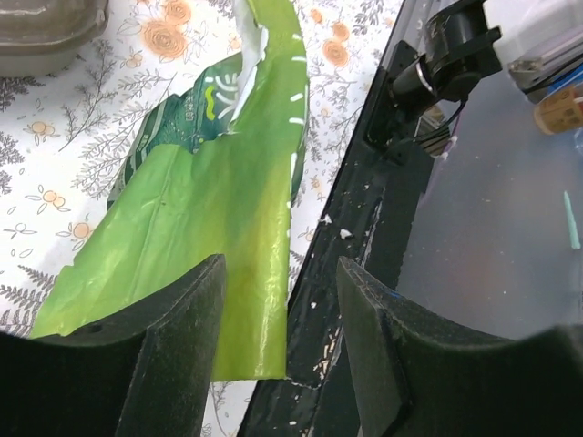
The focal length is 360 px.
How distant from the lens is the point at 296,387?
0.346 meters

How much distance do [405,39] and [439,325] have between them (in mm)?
578

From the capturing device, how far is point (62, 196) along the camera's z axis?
11.54 inches

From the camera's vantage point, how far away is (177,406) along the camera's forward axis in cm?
8.7

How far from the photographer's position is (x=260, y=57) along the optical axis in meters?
0.191

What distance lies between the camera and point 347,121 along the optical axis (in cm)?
45.1

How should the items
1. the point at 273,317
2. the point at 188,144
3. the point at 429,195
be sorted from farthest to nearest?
the point at 429,195 → the point at 188,144 → the point at 273,317

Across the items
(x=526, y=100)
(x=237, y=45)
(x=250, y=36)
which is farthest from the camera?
(x=526, y=100)

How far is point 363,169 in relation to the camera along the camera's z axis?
1.469 feet

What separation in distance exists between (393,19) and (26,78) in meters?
0.494

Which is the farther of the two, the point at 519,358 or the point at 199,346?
the point at 199,346

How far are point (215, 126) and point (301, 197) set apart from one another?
18.0 cm

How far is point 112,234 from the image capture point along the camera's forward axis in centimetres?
17.2

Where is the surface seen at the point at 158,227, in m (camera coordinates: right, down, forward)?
(-0.062, 0.003, 0.177)

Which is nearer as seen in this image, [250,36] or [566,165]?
[250,36]

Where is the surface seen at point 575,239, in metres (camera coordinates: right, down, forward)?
(0.519, 0.032, 0.629)

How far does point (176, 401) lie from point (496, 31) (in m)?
0.426

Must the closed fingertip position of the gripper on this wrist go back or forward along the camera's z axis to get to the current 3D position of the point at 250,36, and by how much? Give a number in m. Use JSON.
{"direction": "forward", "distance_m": 0.051}

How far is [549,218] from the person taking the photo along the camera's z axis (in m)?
0.606

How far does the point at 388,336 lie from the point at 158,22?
0.401 meters

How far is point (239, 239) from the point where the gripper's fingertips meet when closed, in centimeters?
2.1

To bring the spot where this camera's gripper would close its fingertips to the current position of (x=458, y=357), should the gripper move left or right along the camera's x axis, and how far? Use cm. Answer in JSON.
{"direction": "right", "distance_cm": 2.4}

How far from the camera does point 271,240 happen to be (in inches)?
5.70

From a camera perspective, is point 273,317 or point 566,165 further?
point 566,165

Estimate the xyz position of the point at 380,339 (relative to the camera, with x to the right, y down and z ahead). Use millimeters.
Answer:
(23, 28, 84)

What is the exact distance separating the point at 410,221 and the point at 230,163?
33.8cm

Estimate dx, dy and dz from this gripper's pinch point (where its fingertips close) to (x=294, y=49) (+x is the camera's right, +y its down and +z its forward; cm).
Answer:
(0.7, -11.5, 5.2)
